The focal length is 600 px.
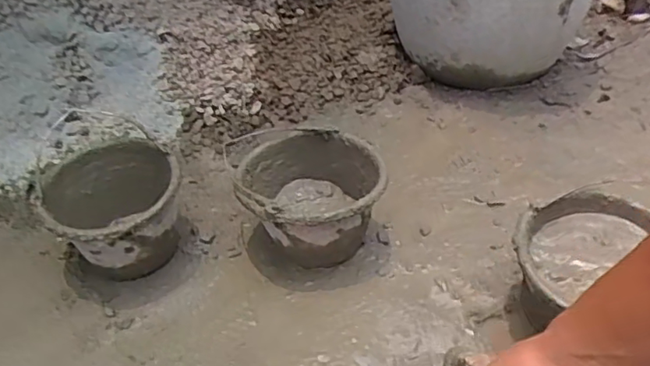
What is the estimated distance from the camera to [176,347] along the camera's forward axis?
0.937 meters

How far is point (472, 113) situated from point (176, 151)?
2.276 feet

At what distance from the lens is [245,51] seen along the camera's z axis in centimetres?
149.5

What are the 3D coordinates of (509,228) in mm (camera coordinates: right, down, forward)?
(349, 86, 1145)

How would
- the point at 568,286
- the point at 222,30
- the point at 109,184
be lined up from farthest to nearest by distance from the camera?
the point at 222,30 > the point at 109,184 > the point at 568,286

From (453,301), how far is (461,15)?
0.697 m

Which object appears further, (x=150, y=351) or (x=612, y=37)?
(x=612, y=37)

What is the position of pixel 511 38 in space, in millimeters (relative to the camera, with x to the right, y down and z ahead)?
(457, -354, 1478)

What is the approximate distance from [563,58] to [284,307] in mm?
1038

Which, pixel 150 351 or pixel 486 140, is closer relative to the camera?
pixel 150 351

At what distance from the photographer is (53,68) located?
1.341 metres

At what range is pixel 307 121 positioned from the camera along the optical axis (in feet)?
4.643

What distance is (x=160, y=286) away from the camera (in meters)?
1.069

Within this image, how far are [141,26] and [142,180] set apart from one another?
53.2 cm

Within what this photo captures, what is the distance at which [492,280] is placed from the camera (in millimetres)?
1048

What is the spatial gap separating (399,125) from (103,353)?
817mm

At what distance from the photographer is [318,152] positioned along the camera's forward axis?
3.593ft

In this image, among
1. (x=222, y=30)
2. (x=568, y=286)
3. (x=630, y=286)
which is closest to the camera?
(x=630, y=286)

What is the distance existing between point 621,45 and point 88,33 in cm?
144.2

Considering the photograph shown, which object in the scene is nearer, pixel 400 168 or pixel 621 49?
pixel 400 168

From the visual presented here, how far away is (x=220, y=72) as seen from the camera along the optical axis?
144.3 centimetres

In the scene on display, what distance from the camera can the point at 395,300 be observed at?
101.9 cm

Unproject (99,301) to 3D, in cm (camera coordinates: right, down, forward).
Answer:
(-39.3, 20.7, 105.2)
